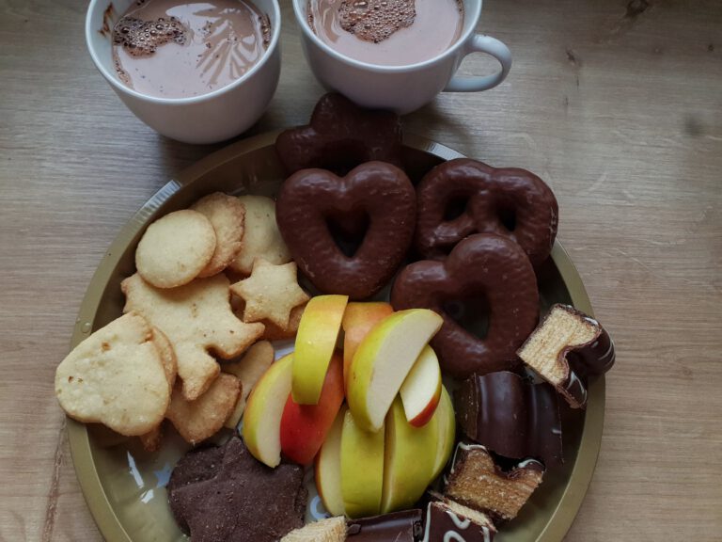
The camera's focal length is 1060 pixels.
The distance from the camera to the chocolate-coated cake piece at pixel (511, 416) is 521 millimetres.
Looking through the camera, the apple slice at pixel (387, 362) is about 515 millimetres away.
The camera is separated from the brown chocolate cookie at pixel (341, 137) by 547 millimetres.
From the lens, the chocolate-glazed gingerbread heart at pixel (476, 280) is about 534 millimetres away.
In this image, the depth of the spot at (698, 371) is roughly 579 millimetres.
